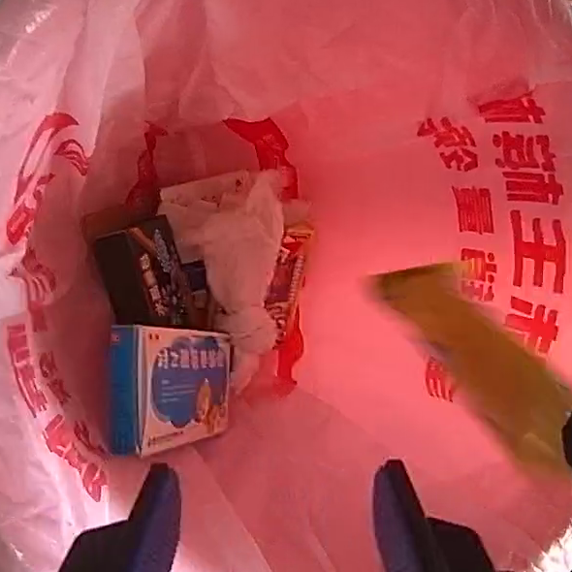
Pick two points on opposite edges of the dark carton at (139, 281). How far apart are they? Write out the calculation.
Actual size ≈ 4.6 cm
Opposite edges: (107, 292), (181, 268)
Size in pixels = sqrt((181 - 107)^2 + (292 - 268)^2) = 78 px
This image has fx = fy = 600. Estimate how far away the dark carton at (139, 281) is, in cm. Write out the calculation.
Depth = focal length * actual size / size in pixels = 600 * 4.6 / 78 = 35.4 cm
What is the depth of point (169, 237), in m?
0.353
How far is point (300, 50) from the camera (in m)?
0.229
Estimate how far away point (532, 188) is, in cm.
23.5
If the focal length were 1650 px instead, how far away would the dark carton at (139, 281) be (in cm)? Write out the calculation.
Depth = focal length * actual size / size in pixels = 1650 * 4.6 / 78 = 97.3 cm
